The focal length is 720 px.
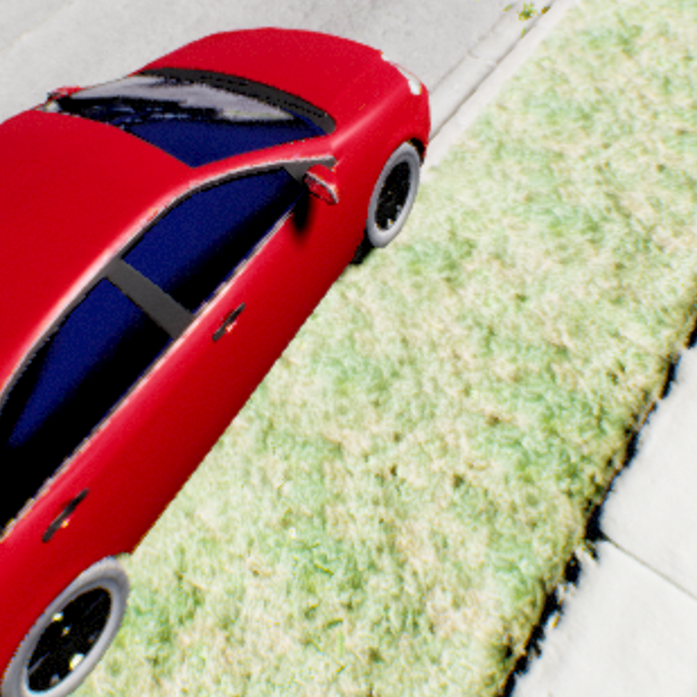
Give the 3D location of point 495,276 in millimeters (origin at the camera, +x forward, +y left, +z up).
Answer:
(4680, -921, 497)

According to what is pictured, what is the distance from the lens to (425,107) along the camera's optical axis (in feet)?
15.2

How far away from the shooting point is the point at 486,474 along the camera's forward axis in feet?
13.4

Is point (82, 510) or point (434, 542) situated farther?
point (434, 542)

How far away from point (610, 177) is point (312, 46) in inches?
88.3

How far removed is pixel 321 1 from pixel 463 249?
3.34 meters

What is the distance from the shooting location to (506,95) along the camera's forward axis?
217 inches

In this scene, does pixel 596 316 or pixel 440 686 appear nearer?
pixel 440 686

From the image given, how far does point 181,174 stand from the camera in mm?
3272

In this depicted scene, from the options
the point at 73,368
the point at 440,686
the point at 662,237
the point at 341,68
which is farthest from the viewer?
the point at 662,237

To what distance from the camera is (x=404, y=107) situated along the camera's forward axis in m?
4.37

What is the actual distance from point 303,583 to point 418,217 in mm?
2440

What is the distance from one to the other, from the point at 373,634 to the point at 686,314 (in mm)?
2534

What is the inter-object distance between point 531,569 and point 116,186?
8.90ft

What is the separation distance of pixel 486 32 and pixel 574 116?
137 centimetres

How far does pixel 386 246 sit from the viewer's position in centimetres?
486

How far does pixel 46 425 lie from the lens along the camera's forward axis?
294 centimetres

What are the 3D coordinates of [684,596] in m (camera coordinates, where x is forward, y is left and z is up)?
(3.75, -1.53, -1.09)

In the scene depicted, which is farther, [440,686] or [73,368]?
[440,686]

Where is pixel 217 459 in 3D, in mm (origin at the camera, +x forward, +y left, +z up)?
(4209, 753, -586)

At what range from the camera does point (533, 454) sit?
411 cm

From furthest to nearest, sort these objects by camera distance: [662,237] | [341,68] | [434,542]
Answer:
[662,237] → [341,68] → [434,542]

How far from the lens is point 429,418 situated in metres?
4.25
